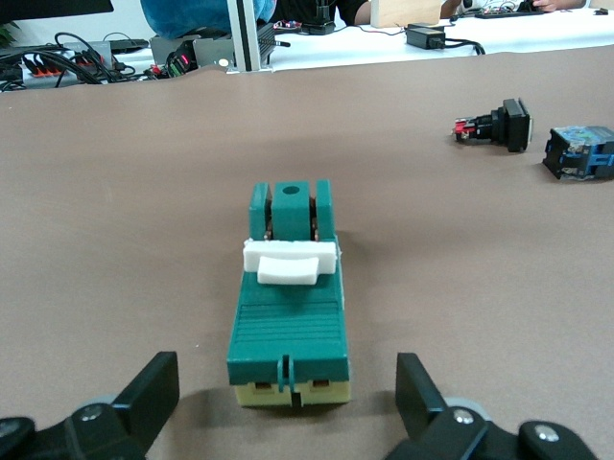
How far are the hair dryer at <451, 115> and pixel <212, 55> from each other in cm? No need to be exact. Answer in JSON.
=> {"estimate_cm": null}
